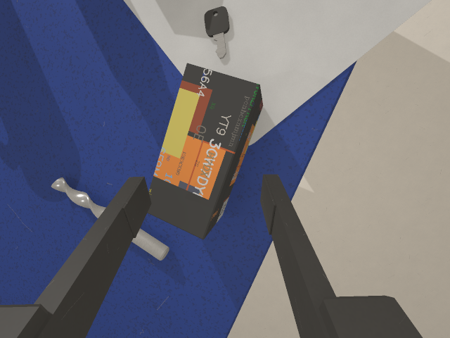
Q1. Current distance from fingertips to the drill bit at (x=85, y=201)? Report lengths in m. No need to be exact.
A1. 0.15 m

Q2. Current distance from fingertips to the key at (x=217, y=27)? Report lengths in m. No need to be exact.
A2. 0.13 m

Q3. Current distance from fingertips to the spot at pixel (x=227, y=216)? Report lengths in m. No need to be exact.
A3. 0.07 m

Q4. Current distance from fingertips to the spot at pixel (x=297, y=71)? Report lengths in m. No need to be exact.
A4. 0.11 m

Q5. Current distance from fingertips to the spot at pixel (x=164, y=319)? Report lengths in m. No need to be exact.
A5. 0.17 m

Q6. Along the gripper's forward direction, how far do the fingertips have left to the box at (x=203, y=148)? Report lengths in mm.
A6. 20 mm

